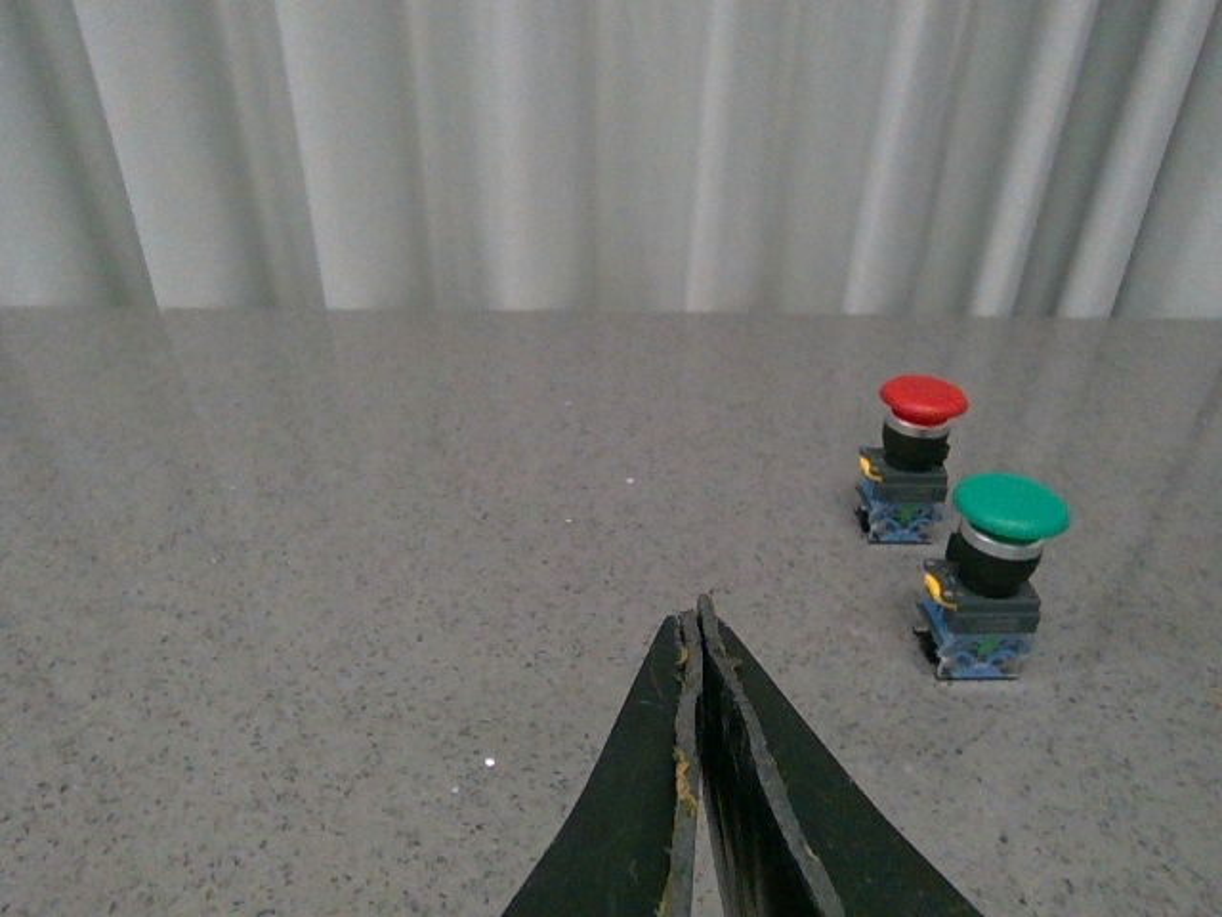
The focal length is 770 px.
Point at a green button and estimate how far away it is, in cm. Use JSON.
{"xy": [1012, 507], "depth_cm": 26.6}
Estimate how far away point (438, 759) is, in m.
0.260
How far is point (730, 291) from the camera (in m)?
0.663
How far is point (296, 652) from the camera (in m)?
0.303
